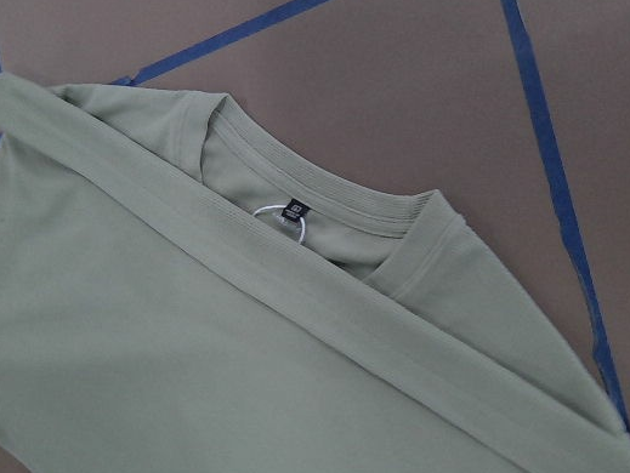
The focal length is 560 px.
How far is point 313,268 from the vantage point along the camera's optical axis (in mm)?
357

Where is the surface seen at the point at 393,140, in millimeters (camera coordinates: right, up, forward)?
(49, 60, 352)

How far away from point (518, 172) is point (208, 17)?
0.766 ft

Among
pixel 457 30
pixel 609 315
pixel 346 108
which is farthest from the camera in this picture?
pixel 346 108

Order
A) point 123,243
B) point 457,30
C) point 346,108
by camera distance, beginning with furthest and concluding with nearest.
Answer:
point 123,243, point 346,108, point 457,30

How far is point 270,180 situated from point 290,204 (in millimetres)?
22

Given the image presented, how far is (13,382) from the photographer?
44.4 centimetres

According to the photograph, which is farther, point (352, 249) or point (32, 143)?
point (32, 143)

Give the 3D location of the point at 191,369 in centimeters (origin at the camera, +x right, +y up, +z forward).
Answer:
(-8.7, -9.4, 39.1)

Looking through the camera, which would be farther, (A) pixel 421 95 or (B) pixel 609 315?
(A) pixel 421 95

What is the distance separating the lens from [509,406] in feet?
1.044

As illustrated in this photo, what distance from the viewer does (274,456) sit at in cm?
36.7

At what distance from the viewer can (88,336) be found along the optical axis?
41.9 centimetres

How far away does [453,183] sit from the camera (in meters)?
0.340

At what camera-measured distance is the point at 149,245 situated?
407 mm

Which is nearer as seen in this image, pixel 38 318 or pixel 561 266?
pixel 561 266

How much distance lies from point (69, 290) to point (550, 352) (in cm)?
34.0

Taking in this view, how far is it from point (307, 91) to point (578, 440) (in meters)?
0.263

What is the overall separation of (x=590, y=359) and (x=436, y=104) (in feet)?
0.563

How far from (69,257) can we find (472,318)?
0.301 meters

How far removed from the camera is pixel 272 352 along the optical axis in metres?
0.371

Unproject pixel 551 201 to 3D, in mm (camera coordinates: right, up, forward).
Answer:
(134, 20, 322)

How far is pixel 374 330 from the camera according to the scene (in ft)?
1.128
